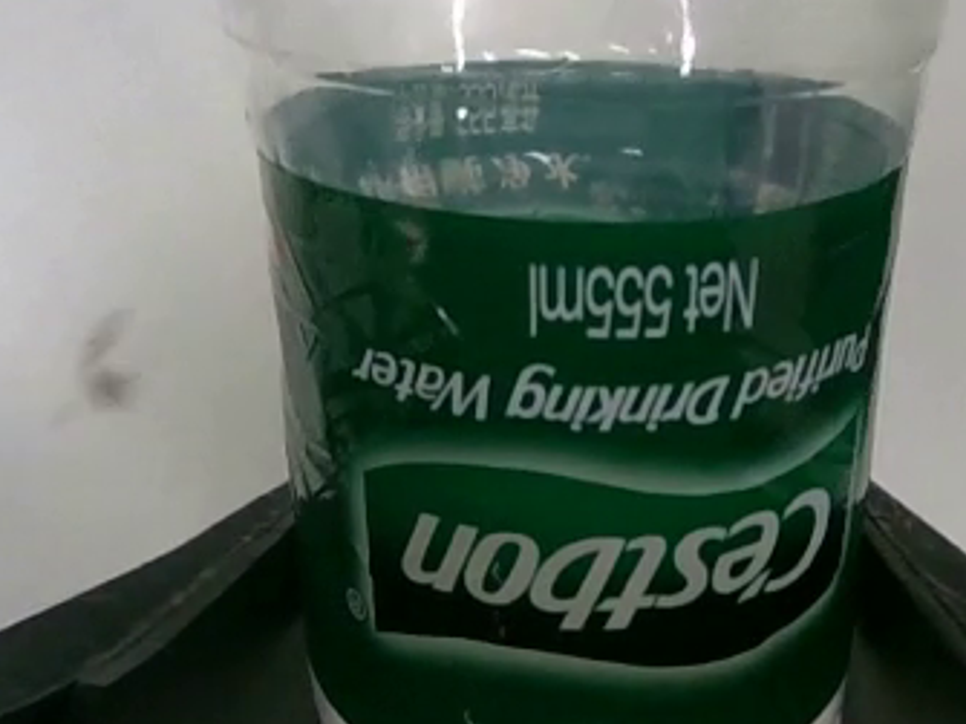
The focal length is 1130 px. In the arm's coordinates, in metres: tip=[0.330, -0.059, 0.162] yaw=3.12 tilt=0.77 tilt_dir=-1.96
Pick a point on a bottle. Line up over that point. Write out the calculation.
Bottle: pixel (563, 607)
Spot straight below the gripper: (584, 494)
Offset right in the image: about -0.016 m
Offset up in the image: about 0.005 m, after correcting for the viewing angle (in raw pixels, the point is below the landing spot)
Image right, in the arm's axes = (cos(yaw), sin(yaw)) = (cos(3.12), sin(3.12)) = (-1.000, 0.022)
Image up, in the arm's axes = (-sin(yaw), cos(yaw)) = (-0.022, -1.000)
Move = offset right * image right + offset up * image up = -0.016 * (-1.000, 0.022) + 0.005 * (-0.022, -1.000) = (0.016, -0.005) m
Goal = tip + move = (0.330, -0.059) + (0.016, -0.005) = (0.346, -0.064) m
Length of the move = sqrt(0.016^2 + (-0.005)^2) = 0.017 m
Lined up before moving (within 0.02 m)? 0.017 < 0.02, so yes
